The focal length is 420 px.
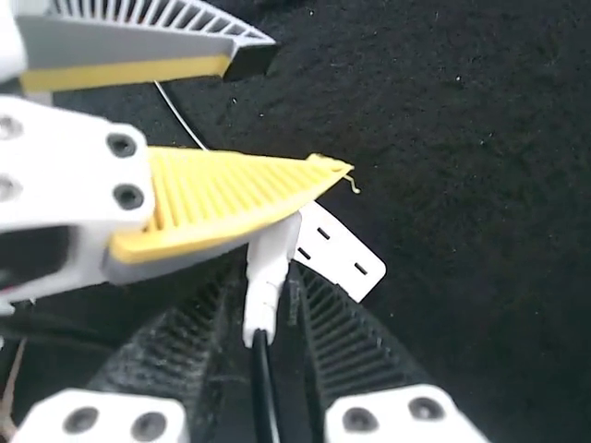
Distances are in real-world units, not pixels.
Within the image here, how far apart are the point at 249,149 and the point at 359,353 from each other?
0.131 meters

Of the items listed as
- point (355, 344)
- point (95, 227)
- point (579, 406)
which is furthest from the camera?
point (579, 406)

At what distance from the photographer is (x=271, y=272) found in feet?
0.392

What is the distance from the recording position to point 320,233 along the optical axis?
0.182 meters

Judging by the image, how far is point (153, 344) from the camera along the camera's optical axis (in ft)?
0.296

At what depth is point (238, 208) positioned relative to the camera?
0.091 m

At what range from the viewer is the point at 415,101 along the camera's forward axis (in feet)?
0.665

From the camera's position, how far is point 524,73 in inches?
8.02

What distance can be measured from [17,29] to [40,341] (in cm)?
16.2

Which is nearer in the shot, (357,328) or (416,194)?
(357,328)

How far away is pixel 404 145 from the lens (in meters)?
0.201

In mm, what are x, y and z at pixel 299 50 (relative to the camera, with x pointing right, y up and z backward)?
(4, 81, -205)

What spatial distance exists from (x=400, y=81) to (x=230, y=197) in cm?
14.4

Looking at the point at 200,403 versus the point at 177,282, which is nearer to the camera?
the point at 200,403

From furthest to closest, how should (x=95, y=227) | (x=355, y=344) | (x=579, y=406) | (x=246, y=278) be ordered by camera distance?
(x=579, y=406) → (x=246, y=278) → (x=355, y=344) → (x=95, y=227)

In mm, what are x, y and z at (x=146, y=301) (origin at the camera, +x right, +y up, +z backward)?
(-67, -40, -195)

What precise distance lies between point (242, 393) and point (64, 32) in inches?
6.23

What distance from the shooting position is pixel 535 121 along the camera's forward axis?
7.93 inches

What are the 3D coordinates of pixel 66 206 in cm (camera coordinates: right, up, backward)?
(-3.6, 0.2, -6.8)

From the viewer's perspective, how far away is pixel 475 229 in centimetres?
19.7

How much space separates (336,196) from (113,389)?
138mm

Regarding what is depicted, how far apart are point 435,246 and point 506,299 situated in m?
0.040
